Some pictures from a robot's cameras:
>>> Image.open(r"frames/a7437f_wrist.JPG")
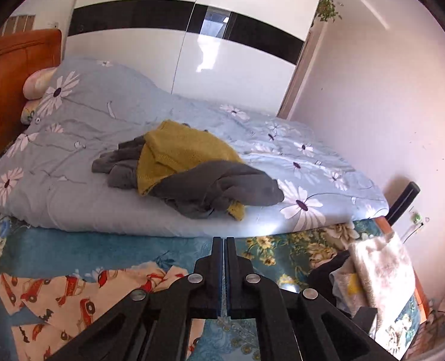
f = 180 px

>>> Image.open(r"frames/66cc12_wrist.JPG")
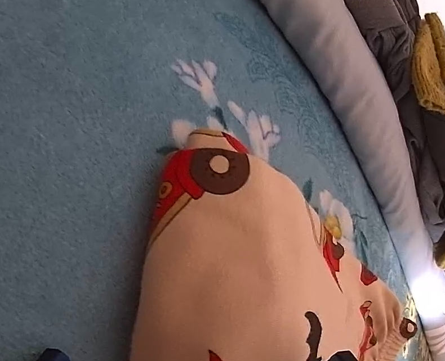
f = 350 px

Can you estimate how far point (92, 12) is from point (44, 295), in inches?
Just about 4.9 inches.
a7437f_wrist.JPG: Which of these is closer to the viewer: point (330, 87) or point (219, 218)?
Point (219, 218).
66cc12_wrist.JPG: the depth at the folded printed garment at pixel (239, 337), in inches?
Looks like 4.2 inches.
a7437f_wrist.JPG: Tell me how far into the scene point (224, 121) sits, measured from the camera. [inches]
Its depth is about 38.4 inches.
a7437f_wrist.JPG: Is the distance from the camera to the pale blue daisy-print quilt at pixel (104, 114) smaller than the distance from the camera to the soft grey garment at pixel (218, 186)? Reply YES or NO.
NO
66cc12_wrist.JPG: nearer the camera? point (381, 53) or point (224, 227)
That would be point (224, 227).
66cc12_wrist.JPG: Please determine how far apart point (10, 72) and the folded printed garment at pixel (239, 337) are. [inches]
approx 5.0 inches
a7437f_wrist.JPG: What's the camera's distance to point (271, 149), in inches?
That's 32.2 inches.
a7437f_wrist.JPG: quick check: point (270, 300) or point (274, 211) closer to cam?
The closer one is point (270, 300).
